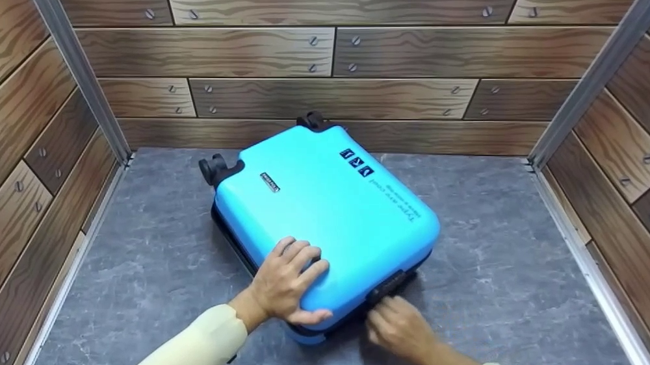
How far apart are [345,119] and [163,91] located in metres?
0.476

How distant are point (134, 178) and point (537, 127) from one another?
3.604 feet

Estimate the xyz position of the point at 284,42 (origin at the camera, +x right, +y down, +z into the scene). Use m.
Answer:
(-0.092, -0.313, 0.784)

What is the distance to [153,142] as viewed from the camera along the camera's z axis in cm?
98.4

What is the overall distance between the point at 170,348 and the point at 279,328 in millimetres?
301

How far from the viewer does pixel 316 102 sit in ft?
2.962

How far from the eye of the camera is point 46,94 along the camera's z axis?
689 millimetres

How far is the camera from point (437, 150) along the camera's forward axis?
41.56 inches

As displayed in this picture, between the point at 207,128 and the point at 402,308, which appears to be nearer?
the point at 402,308

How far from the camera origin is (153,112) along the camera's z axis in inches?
35.47

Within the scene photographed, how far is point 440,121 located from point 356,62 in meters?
0.302

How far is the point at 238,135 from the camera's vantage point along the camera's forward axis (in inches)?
38.82

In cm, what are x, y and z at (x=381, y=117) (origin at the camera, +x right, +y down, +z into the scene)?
(14.7, -17.4, 96.0)

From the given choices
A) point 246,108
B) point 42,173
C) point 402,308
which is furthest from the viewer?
point 246,108

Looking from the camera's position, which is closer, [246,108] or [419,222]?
[419,222]

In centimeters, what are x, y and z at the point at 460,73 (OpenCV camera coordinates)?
(31.5, -25.7, 87.3)

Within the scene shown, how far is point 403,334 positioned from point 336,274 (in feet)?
0.477

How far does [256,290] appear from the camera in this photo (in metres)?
0.526

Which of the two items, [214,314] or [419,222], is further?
[419,222]

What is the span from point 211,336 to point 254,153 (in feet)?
1.170

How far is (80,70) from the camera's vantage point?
774mm

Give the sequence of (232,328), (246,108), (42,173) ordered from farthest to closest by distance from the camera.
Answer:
1. (246,108)
2. (42,173)
3. (232,328)

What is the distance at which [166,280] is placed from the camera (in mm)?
728
